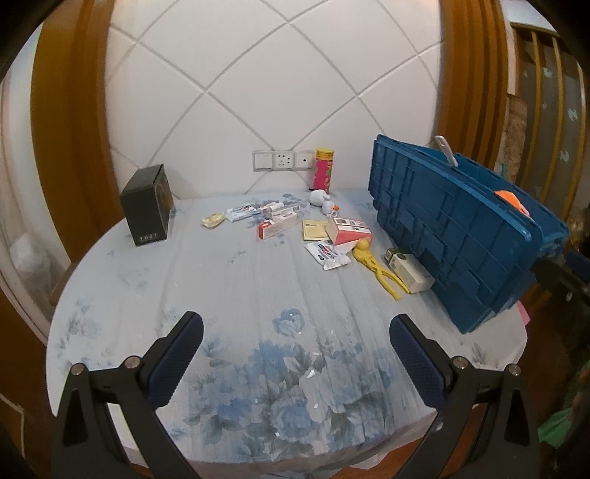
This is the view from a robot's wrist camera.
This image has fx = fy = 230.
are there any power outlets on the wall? yes, on the white wall
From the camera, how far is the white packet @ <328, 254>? 57.9 cm.
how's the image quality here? it's fairly clear overall, though the corners are dark and fine details look a bit soft.
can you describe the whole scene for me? a table with a blue floral cover stands against a white wall with diagonal lines and brown trim. small boxes and packets, a yellow plier-like tool and a dark box sit on it, with a big blue crate tilted on the right. two dark gripper fingers reach in from the bottom.
